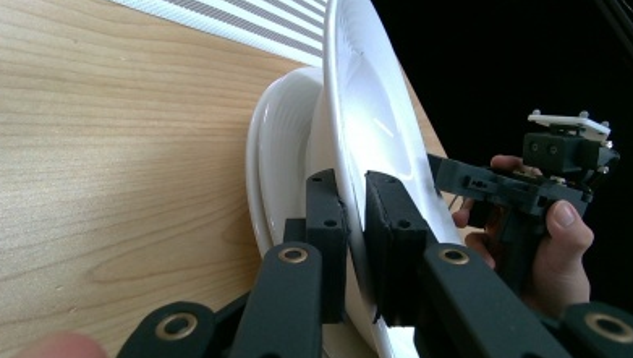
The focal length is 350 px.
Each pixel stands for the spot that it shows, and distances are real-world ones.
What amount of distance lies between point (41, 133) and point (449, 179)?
231 mm

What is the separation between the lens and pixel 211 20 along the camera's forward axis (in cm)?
23.5

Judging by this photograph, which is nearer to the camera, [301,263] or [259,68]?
[301,263]

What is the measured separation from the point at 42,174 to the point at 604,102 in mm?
1251

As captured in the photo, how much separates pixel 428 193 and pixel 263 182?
0.449 feet

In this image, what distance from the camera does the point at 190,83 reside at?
19.5 cm

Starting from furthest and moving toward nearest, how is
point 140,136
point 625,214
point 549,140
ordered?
1. point 625,214
2. point 549,140
3. point 140,136

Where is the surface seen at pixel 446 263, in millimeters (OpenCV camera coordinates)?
(25, 17, 68)

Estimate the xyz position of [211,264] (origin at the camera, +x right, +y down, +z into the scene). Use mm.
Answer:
(-47, 38, 156)

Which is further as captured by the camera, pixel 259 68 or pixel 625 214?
pixel 625 214

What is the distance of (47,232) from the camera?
4.55 inches

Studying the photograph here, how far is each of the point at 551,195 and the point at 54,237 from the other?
28.9cm

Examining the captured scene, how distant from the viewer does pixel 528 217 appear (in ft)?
0.867

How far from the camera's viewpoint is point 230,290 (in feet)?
0.519

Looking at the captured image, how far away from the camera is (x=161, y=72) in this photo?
0.182 m

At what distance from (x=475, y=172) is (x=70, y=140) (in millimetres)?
242

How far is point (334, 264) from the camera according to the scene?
80 millimetres

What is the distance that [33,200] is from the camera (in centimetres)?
11.6

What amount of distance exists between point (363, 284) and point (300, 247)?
0.078 feet

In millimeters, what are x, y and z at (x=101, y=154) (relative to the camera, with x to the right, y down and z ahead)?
(-86, -10, 140)

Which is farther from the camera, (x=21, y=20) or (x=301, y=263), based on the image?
(x=21, y=20)

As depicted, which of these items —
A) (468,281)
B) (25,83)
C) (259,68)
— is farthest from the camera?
(259,68)

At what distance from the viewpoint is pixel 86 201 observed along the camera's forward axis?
0.421 feet
